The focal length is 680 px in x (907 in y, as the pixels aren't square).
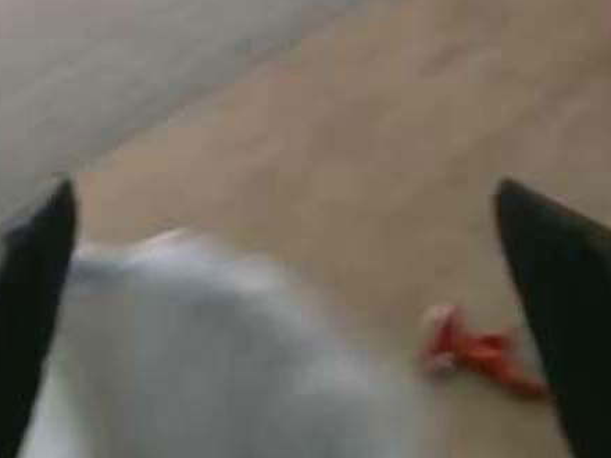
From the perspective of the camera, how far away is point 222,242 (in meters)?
0.875

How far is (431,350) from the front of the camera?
63.9 cm

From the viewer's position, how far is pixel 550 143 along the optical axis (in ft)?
2.947

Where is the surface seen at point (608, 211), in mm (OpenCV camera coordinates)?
(336, -15, 783)

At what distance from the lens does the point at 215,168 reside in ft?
3.332

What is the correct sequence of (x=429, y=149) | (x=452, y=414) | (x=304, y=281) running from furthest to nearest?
1. (x=429, y=149)
2. (x=304, y=281)
3. (x=452, y=414)

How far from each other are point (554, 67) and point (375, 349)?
1.760ft

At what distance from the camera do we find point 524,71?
105.2cm

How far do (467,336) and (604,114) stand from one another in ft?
1.368

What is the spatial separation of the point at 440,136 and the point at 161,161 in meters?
0.434

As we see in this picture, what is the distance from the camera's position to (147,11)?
5.365ft

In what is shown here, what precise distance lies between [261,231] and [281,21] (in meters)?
0.625

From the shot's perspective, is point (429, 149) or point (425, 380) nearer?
point (425, 380)

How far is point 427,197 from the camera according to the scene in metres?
0.863

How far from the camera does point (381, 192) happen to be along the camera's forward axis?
0.886 m

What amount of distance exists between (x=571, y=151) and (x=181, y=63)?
784 millimetres

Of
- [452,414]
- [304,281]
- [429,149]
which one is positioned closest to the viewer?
[452,414]

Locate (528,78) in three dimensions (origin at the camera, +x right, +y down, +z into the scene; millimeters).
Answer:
(326, -168, 1028)

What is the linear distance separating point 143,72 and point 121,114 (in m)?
0.151

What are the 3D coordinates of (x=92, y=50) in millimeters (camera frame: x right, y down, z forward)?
(-505, -315, 1518)

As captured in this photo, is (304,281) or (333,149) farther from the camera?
(333,149)

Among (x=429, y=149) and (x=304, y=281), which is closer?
(x=304, y=281)

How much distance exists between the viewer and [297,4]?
4.765 feet
